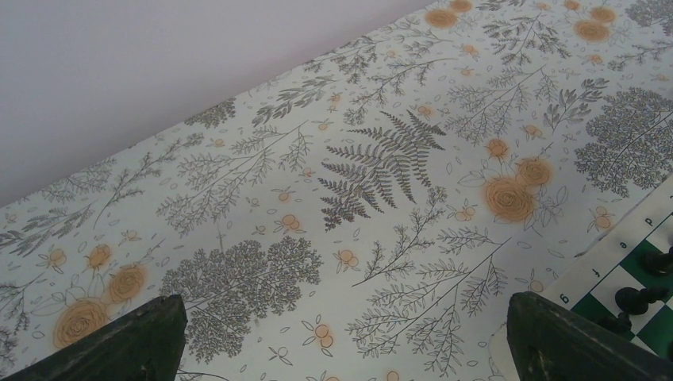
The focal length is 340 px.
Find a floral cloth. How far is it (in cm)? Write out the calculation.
Pixel: (386, 192)
Edge pixels: (40, 190), (649, 190)
Span in the image = 649 − 40 = 609 px
Actual span ≈ 56.3 cm
Depth = focal length × actual span / span in the image = 340 × 56.3 / 609 = 31.4 cm
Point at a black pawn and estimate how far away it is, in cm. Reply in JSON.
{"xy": [634, 301], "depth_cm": 24.4}
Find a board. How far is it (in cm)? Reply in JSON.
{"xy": [606, 270], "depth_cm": 26.7}
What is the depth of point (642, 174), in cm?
31.1
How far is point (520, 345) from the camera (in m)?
0.088
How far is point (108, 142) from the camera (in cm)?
35.1
